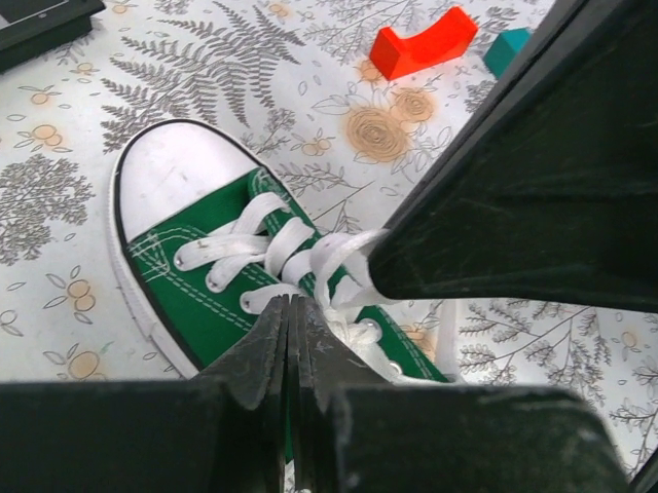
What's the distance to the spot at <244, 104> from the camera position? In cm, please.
27.5
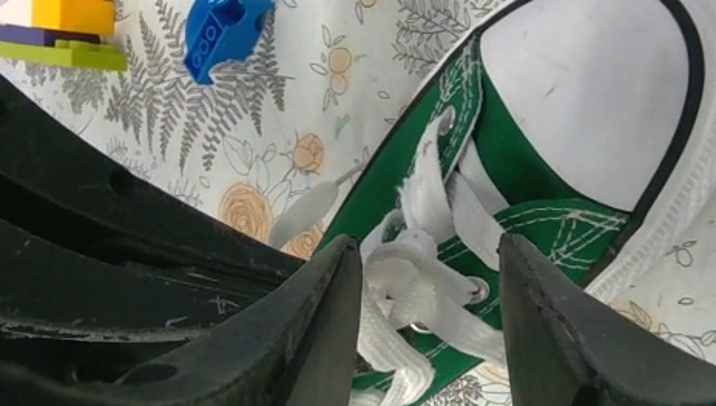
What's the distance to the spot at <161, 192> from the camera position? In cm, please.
16.7
